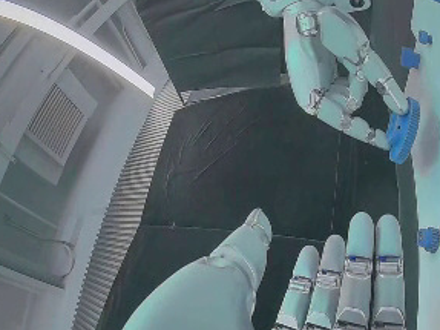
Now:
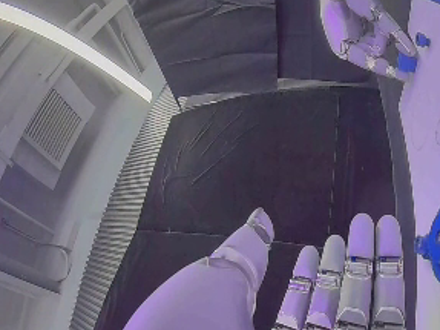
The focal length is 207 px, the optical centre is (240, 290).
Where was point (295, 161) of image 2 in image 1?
[298, 157]
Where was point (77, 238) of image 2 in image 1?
[80, 234]
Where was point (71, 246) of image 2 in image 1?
[74, 242]
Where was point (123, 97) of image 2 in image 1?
[125, 92]
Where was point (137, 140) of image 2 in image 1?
[139, 135]
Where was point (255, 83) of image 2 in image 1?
[258, 78]
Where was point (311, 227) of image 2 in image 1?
[312, 226]
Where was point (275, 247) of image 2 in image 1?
[274, 246]
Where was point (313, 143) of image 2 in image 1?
[316, 138]
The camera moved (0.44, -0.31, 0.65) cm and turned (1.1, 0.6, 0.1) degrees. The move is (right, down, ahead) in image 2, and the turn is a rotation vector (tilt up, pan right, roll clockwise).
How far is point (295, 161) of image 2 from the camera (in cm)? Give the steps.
In image 1: (298, 157)
Lens distortion: too large to triangulate
Estimated depth ≈ 79.7 cm
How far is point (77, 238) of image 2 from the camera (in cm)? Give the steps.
In image 1: (80, 234)
Lens distortion: too large to triangulate
Estimated depth ≈ 127.1 cm
